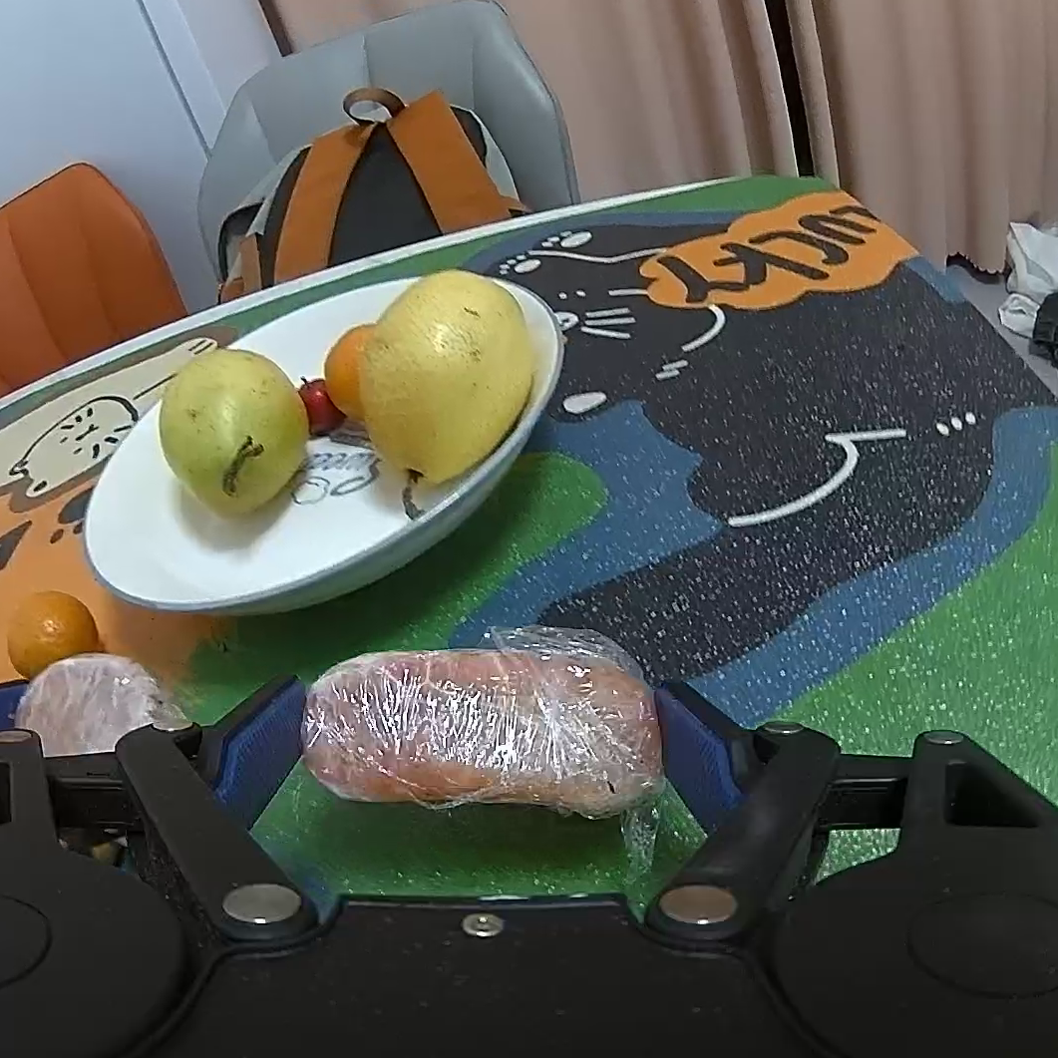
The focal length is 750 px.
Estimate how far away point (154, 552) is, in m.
0.274
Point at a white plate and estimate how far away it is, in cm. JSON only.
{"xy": [341, 529], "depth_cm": 27.6}
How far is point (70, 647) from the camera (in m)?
0.248
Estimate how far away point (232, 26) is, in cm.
105.1
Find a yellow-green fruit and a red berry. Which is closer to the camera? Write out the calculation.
Yellow-green fruit: pixel (447, 363), depth ≈ 24.5 cm
Red berry: pixel (324, 417), depth ≈ 32.3 cm
Depths: 24.5 < 32.3
Closer: yellow-green fruit
